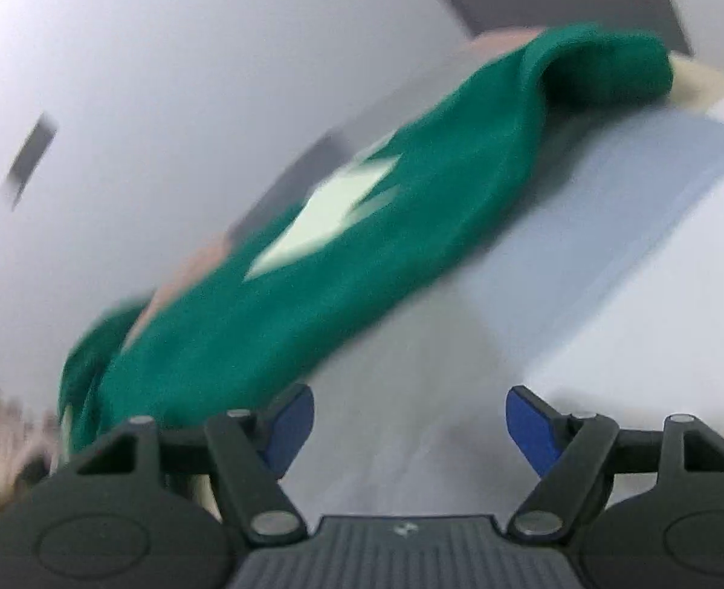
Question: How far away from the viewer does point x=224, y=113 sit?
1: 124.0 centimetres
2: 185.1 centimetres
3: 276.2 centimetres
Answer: 1

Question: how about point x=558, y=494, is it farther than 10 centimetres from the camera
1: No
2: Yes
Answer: 1

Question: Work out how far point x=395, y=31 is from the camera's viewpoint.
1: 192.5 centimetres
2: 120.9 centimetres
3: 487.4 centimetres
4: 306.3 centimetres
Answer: 2

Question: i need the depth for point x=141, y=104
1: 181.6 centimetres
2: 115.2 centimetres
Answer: 2

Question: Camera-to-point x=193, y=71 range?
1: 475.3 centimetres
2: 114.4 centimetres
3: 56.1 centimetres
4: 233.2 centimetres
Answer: 2

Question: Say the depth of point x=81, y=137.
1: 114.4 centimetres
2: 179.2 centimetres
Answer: 1

